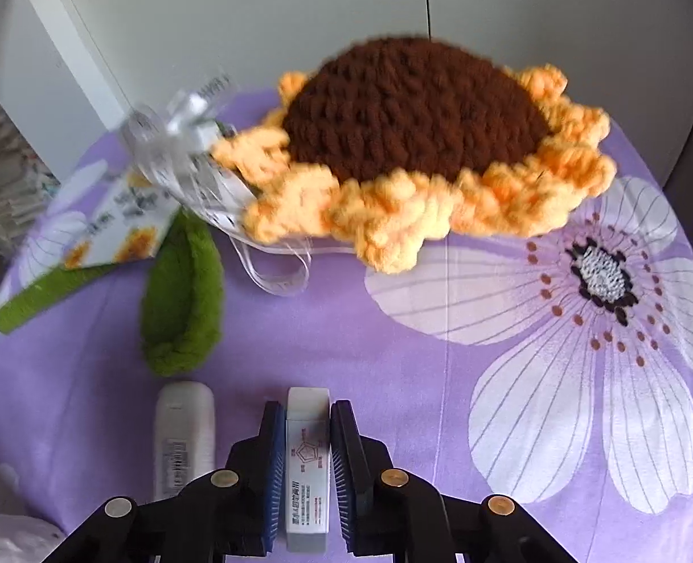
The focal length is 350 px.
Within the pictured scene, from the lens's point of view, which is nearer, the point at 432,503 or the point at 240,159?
the point at 432,503

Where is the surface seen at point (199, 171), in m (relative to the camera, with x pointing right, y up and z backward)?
(-0.067, 0.054, -0.149)

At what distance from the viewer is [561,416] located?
0.412 ft

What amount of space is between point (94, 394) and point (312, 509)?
0.453ft

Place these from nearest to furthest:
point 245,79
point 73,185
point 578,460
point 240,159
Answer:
point 578,460, point 240,159, point 73,185, point 245,79

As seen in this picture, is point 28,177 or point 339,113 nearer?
point 339,113

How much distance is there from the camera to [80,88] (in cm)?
39.5

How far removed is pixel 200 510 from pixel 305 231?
10.6 cm

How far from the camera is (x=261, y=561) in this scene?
0.342 feet

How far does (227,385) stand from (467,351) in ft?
0.360

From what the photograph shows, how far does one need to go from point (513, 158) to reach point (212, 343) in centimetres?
14.9

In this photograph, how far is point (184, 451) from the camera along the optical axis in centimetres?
11.7

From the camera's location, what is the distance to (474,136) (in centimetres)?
12.7

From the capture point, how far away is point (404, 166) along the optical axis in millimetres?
133

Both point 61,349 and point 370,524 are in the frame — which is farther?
point 61,349

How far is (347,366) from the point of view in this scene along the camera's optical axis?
150mm

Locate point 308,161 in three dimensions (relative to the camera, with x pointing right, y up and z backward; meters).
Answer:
(-0.016, 0.055, -0.152)

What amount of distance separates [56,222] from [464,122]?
34.7 centimetres

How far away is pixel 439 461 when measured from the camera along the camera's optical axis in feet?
0.404

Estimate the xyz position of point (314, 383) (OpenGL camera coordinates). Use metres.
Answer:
(-0.013, -0.044, -0.147)

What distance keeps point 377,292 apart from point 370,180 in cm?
5.5

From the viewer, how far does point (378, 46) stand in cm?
14.6

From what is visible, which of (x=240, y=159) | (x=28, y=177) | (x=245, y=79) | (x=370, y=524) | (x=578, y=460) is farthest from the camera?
(x=28, y=177)
